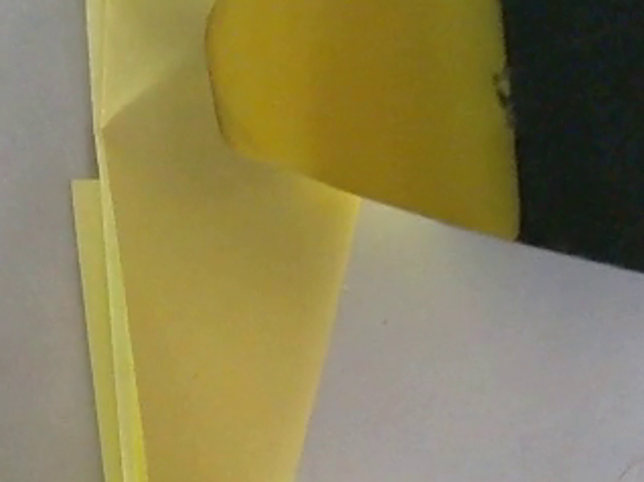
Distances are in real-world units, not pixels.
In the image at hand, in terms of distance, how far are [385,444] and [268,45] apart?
0.070 meters

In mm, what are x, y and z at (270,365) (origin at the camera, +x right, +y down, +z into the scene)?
(-7, 17, 108)

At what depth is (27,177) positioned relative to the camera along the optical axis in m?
0.088

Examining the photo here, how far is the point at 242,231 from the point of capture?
0.345 feet

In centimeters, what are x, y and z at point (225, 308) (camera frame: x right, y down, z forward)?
(-1.3, 0.9, 10.4)

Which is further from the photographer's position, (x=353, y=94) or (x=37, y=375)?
(x=37, y=375)

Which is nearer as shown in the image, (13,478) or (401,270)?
(13,478)

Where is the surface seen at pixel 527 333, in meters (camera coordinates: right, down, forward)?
(0.037, 0.017, 0.143)

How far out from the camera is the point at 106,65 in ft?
0.308

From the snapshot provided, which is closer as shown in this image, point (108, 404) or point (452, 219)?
point (452, 219)

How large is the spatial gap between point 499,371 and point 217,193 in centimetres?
6.3

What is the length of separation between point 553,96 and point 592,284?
0.353 ft

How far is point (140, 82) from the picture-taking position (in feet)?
0.317

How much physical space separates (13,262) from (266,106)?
3.4cm

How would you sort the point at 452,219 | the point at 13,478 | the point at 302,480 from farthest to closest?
1. the point at 302,480
2. the point at 13,478
3. the point at 452,219

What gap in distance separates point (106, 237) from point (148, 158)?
0.43 inches

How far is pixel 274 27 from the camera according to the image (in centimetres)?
7.3

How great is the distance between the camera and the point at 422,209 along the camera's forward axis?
0.202 feet

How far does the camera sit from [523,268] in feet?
0.464

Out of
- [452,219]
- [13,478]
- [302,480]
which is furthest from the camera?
[302,480]

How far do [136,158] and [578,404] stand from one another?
10.0 cm

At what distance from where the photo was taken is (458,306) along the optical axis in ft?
0.430

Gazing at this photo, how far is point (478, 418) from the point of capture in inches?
5.30
